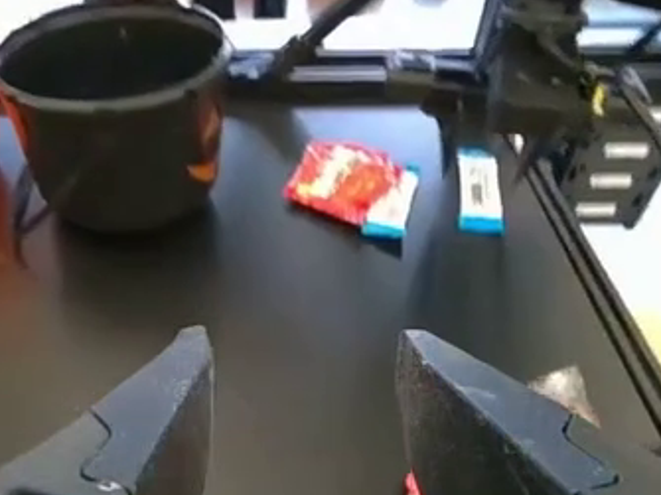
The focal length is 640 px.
Query: Which is closer to where the photo was taken from, the point at (433,379) or the point at (433,83)?
Result: The point at (433,379)
Query: What depth would a depth sensor at the camera report for the point at (557,208)?
Result: 565 millimeters
Query: Please compute the straight-line distance between the point at (557,208) and the point at (433,379).
Result: 509 millimeters
Query: What is the depth value of the point at (504,245)?
Result: 527 millimeters
